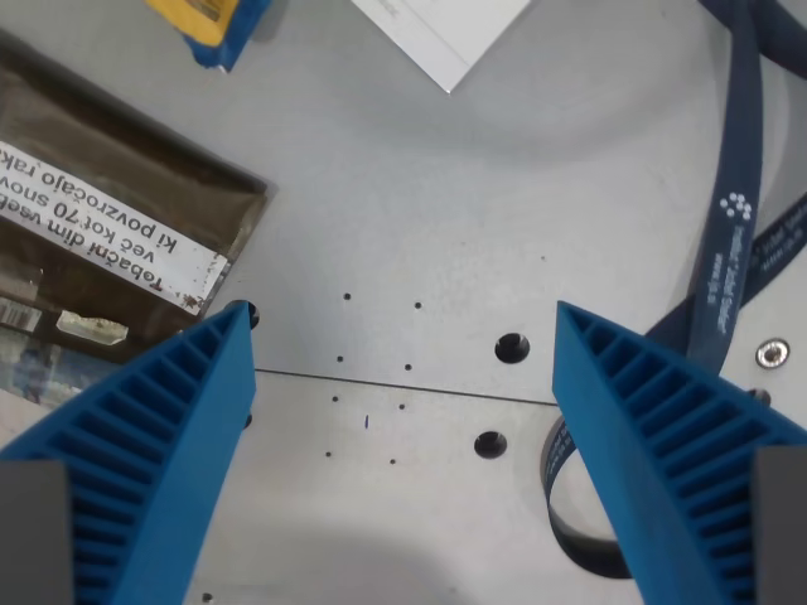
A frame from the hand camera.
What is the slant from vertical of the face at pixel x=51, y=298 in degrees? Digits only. 64
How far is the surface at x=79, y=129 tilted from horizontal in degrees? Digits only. 6
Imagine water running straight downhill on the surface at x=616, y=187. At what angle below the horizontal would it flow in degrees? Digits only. 0
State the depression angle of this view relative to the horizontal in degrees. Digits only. 66
